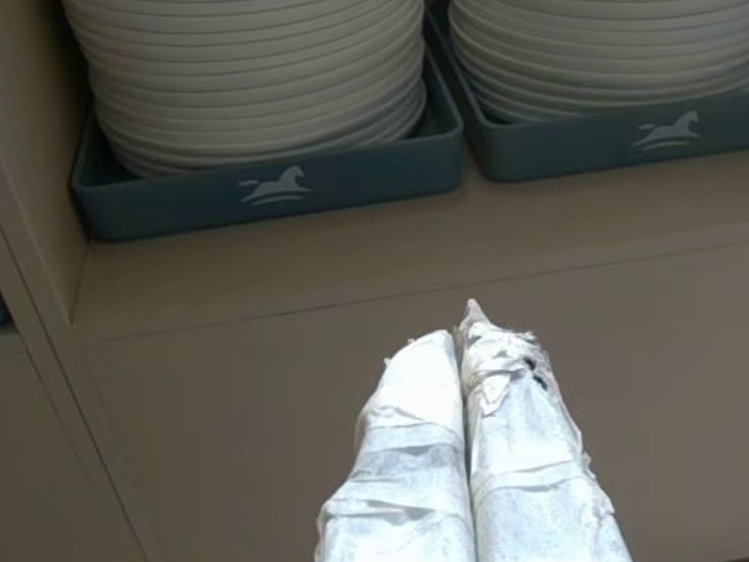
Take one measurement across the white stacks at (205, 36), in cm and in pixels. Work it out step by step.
True size ~ 22.3 cm
Edges: (76, 36), (420, 36)
Apparent size = 420 - 76 = 344 px
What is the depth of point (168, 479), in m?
0.635
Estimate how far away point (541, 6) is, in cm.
56.7
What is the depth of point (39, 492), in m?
0.630
